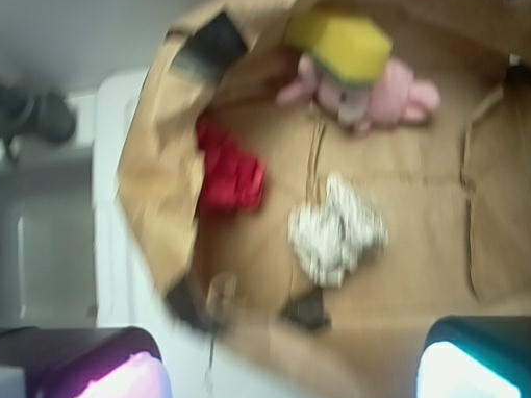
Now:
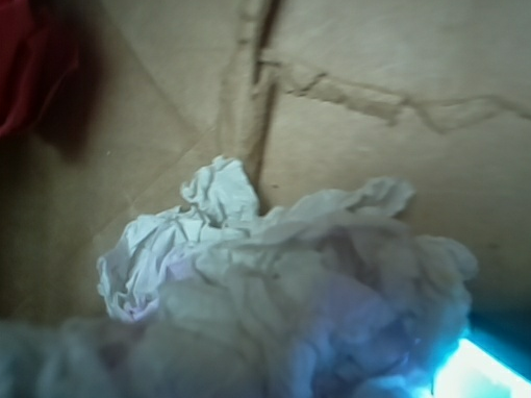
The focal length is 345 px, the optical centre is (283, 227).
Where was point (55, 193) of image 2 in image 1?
[252, 229]
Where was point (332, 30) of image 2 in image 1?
[330, 167]
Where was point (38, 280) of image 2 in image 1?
[244, 264]
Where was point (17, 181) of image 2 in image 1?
[234, 229]
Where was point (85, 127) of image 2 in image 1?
[262, 205]
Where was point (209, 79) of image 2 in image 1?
[300, 185]
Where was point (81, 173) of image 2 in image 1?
[262, 220]
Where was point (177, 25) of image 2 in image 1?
[288, 173]
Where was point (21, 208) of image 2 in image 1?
[236, 238]
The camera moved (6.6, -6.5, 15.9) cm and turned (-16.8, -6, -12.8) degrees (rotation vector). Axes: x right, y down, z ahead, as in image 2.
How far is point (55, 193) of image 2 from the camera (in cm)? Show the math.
In image 1: (252, 229)
Lens distortion: too large to triangulate
Estimated depth: about 8.0 cm
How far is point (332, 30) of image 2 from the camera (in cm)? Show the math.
In image 1: (330, 167)
Lens distortion: too large to triangulate
Estimated depth: about 6.1 cm
